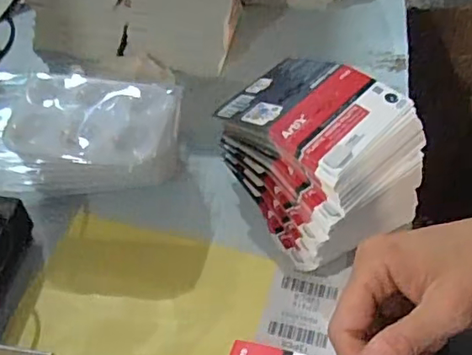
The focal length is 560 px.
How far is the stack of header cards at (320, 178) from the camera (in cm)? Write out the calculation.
Edges: (284, 60), (395, 230)
Real span ≈ 16.6 cm
Span in the image = √((395 - 284)² + (230 - 60)²) = 203 px
Depth = focal length × real span / span in the image = 560 × 16.6 / 203 = 45.8 cm
